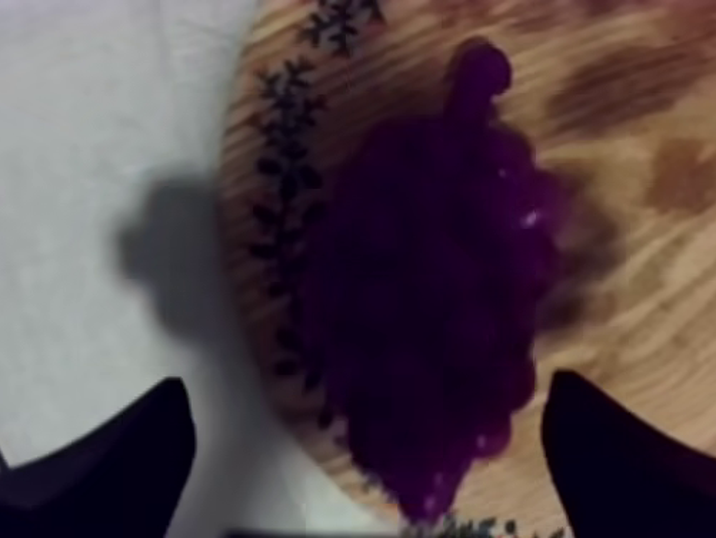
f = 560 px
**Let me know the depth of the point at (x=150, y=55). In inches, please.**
~6.0 in

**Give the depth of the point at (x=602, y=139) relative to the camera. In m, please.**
~0.157 m

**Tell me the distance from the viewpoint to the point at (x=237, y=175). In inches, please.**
~6.3 in

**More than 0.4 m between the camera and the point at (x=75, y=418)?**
no

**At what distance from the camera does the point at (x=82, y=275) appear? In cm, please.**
~17.4 cm

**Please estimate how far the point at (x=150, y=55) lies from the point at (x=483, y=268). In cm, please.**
~11.6 cm

